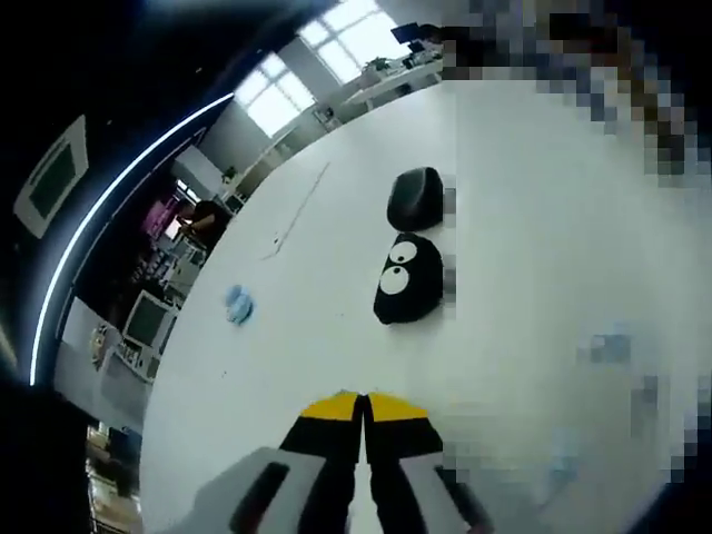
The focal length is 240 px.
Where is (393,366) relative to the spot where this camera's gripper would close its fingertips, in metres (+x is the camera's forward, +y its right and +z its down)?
(0.037, 0.025, 0.011)

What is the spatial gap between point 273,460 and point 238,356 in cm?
27.4

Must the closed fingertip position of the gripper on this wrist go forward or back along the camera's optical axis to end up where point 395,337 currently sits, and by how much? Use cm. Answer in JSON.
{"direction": "forward", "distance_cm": 5.1}

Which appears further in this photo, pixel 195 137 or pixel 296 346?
pixel 195 137

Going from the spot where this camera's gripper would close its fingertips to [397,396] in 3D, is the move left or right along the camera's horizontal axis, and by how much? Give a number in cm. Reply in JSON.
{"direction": "right", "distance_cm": 2.7}

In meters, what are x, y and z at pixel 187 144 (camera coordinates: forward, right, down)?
(4.071, -4.581, -3.636)

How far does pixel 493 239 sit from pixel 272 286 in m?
0.293

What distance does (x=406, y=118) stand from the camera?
0.466 metres

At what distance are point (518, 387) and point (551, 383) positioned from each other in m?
0.021

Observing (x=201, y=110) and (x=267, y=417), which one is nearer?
(x=267, y=417)

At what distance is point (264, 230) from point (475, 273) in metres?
0.482

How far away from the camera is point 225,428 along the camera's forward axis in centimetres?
21.7

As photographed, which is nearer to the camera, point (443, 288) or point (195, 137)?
point (443, 288)

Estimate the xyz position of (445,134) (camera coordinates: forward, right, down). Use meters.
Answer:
(0.317, 0.140, -0.248)

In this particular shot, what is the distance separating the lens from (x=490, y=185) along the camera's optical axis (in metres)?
0.203

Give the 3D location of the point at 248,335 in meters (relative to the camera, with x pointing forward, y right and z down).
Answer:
(0.295, -0.158, 0.074)

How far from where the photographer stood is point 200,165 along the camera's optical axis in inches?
184.03

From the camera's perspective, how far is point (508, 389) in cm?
10.8

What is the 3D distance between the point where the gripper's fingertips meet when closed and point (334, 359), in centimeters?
7.5

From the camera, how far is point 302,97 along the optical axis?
377.8 cm

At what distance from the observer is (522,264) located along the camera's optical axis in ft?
0.473

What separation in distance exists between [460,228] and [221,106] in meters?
6.522

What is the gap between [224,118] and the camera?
13.461 feet

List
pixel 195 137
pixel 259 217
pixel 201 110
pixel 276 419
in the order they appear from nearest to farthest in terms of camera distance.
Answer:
pixel 276 419
pixel 259 217
pixel 201 110
pixel 195 137

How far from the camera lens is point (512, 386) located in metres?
0.108

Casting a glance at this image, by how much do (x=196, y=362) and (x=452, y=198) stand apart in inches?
20.29

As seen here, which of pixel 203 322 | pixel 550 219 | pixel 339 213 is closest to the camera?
pixel 550 219
